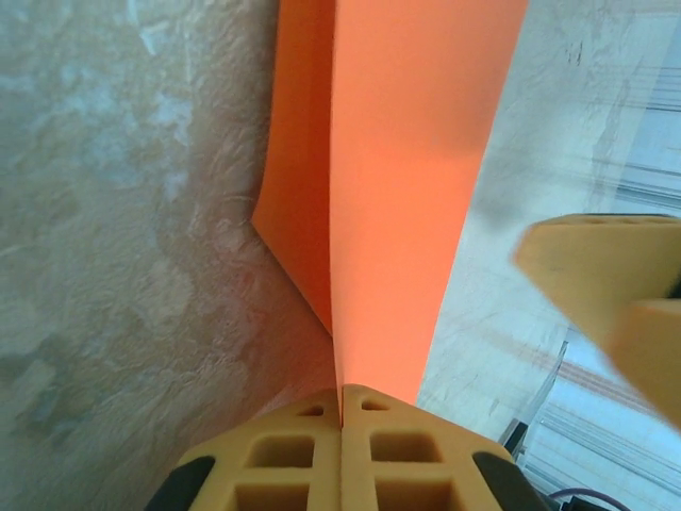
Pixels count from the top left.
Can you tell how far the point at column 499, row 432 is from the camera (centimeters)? That's 40.6 cm.
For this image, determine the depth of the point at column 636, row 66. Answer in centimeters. It's 34.2 cm away.
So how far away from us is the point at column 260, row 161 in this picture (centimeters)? Around 7.4 cm.
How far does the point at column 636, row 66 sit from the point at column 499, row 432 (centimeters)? Just about 35.0 cm.
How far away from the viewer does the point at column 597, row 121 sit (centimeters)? Roughly 29.1 cm from the viewpoint.
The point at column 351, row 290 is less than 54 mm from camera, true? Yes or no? no
